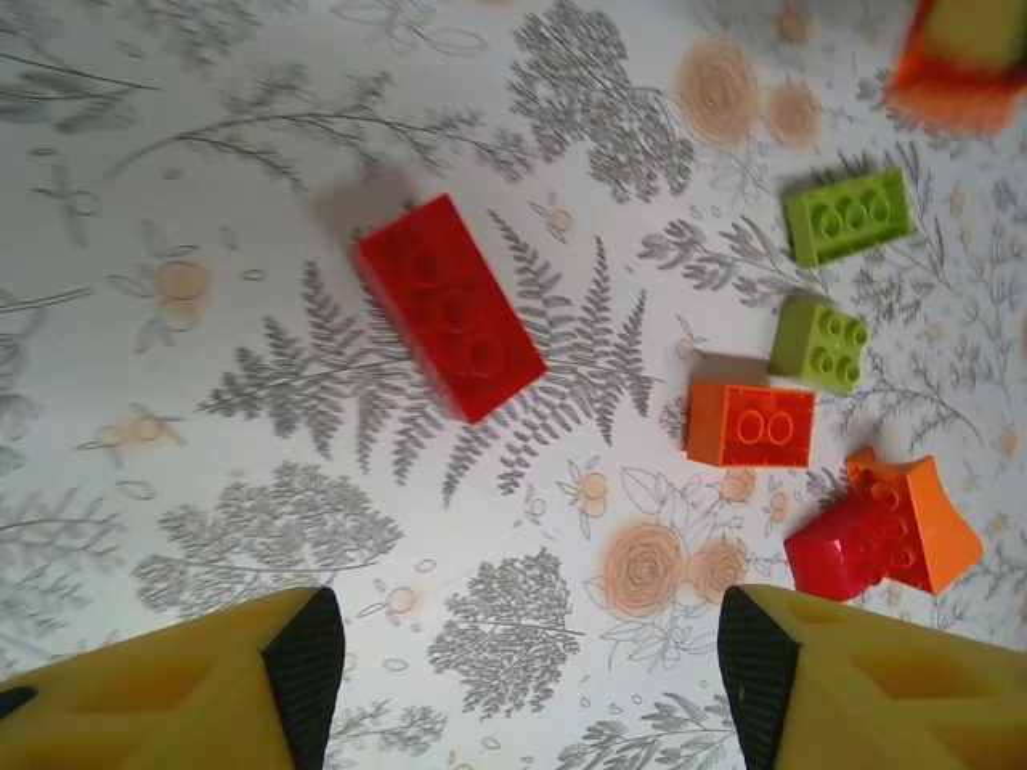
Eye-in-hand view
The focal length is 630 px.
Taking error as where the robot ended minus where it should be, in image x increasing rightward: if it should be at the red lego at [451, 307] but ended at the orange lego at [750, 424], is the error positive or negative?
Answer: positive
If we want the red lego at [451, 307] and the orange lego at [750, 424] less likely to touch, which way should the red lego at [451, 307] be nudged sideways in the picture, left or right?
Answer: left
